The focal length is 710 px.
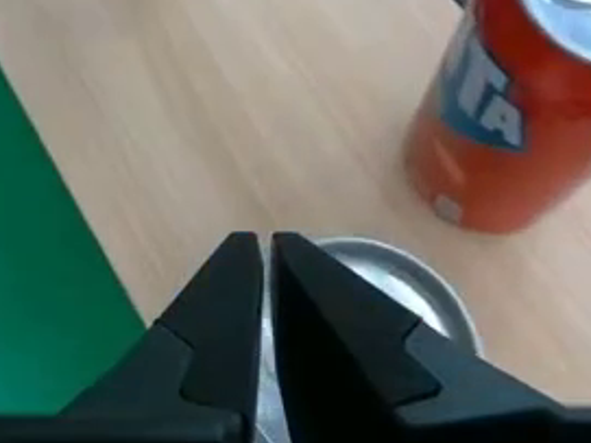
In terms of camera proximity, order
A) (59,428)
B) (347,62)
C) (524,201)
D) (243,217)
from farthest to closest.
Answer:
(347,62) > (243,217) > (524,201) > (59,428)

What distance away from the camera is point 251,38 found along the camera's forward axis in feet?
1.05

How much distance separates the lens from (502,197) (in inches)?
10.04

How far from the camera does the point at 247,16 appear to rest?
0.32 metres

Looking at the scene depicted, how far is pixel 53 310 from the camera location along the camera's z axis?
1.043 feet

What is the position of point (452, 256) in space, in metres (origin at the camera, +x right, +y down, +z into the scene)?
(0.061, 0.013, 0.294)

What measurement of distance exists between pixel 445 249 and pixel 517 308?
0.112ft

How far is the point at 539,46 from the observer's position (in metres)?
0.19

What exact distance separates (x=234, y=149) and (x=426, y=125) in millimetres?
83

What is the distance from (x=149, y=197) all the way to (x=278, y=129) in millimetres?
62

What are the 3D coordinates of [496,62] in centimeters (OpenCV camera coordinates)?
(5.5, -4.5, 20.2)

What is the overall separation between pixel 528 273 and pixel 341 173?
0.08 meters

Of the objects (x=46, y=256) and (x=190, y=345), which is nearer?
(x=190, y=345)

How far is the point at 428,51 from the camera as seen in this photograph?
1.062 feet

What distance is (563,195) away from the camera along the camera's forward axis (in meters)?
0.26

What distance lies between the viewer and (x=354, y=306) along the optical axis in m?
0.08

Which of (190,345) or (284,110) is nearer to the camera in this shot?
(190,345)

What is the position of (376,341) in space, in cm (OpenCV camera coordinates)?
(0.8, 1.2, 7.4)

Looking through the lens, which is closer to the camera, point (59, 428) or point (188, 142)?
point (59, 428)

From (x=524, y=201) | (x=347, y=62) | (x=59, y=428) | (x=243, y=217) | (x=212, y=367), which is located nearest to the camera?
(x=59, y=428)

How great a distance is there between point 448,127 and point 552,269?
0.284ft

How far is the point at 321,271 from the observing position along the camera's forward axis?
9.1cm

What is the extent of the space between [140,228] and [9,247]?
0.267 feet
